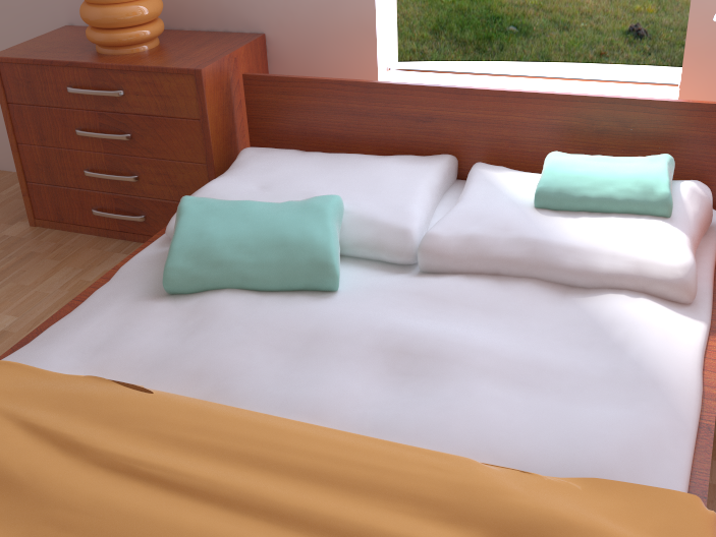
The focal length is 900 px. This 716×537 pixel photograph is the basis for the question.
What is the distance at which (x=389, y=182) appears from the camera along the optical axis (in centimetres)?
241

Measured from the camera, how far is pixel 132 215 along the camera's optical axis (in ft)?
9.81

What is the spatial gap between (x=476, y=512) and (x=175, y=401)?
606 millimetres

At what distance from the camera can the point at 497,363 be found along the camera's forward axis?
179cm

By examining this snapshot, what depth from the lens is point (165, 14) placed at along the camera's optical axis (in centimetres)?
306

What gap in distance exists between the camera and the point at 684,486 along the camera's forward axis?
4.87 ft

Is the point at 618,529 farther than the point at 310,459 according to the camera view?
No

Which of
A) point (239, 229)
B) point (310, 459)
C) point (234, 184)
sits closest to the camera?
point (310, 459)

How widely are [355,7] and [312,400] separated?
153 centimetres

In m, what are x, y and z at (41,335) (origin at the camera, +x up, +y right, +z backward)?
(-0.15, -0.70, -1.97)

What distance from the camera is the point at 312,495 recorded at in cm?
144

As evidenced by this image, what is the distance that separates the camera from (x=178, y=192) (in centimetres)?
287

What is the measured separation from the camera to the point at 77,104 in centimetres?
286

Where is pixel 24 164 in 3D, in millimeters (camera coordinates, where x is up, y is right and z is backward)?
(362, -1153, -3070)

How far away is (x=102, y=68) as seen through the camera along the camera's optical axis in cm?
275

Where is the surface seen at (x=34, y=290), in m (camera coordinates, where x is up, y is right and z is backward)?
(-0.07, -1.01, -2.77)

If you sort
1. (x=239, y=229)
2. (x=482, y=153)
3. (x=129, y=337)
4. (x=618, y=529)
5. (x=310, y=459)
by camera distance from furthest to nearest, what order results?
(x=482, y=153) > (x=239, y=229) > (x=129, y=337) > (x=310, y=459) > (x=618, y=529)

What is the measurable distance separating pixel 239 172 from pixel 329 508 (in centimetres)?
130

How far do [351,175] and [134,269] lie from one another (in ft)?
2.11

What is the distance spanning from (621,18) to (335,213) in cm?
292

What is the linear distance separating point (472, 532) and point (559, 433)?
315 mm

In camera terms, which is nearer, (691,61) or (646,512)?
(646,512)
